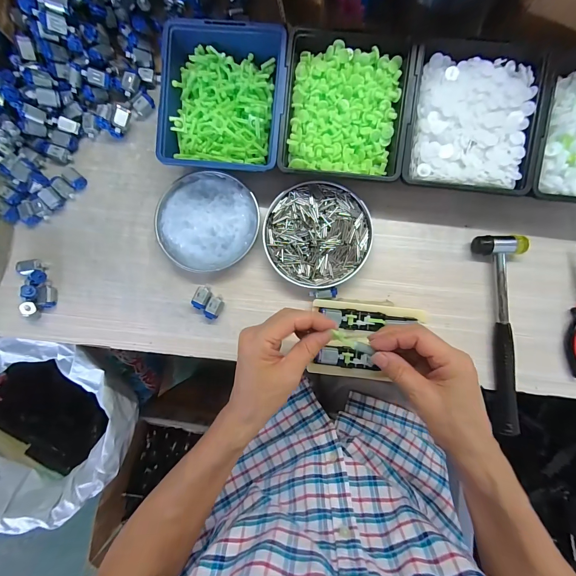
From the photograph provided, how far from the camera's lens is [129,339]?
1.265 ft

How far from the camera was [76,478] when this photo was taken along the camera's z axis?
21.64 inches

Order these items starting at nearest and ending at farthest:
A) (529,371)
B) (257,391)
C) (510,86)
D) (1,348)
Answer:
1. (257,391)
2. (510,86)
3. (529,371)
4. (1,348)

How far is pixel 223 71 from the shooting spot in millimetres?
367

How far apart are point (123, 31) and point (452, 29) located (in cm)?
43.8

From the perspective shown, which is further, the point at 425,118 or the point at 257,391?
the point at 425,118

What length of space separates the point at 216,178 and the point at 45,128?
246 mm

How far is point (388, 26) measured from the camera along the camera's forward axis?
1.322 feet

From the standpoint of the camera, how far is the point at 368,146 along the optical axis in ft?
1.18

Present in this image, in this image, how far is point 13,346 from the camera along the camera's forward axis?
507 millimetres

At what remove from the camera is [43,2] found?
353 mm

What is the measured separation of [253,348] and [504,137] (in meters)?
0.36

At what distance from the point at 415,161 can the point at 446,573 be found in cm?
40.2

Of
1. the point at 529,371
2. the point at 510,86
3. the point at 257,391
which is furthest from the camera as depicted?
the point at 529,371

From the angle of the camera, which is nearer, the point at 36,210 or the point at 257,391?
the point at 257,391

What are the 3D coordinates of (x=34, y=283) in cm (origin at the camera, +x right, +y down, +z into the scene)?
(-32.4, -0.6, 37.5)

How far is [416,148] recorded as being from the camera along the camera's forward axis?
1.128ft

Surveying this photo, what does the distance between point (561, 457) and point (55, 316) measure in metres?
0.89

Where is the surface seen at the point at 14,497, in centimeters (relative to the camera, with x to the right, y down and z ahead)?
(-51.4, 39.3, 55.1)

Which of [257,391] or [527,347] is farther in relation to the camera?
[527,347]

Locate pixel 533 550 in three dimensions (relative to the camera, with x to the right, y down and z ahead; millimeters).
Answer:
(200, 215, 239)

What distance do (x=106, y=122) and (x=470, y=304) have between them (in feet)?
1.75

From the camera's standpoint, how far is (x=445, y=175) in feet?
1.12
